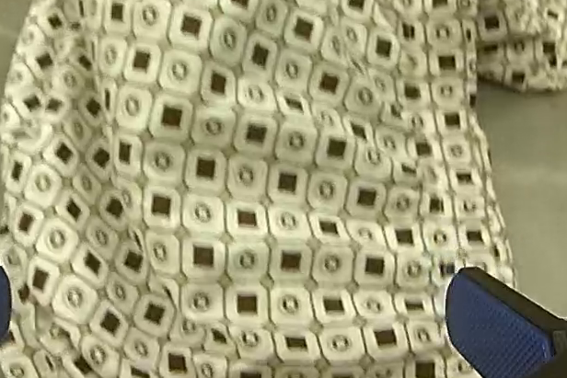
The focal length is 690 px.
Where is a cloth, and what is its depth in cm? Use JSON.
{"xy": [248, 170], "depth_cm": 23.5}
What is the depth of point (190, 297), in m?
0.219
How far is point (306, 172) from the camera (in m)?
0.238
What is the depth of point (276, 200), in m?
0.237
